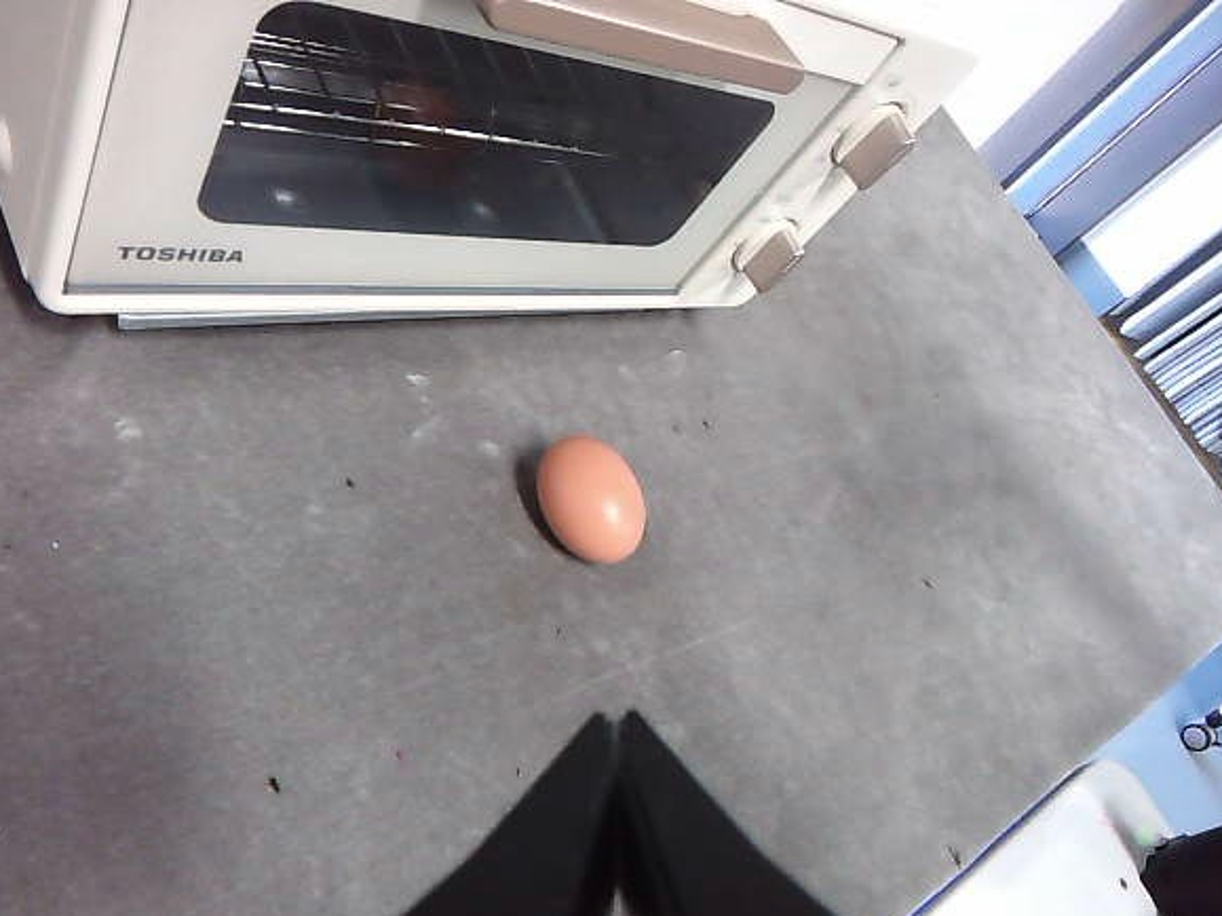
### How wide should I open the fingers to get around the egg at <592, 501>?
Around 1.7 inches across.

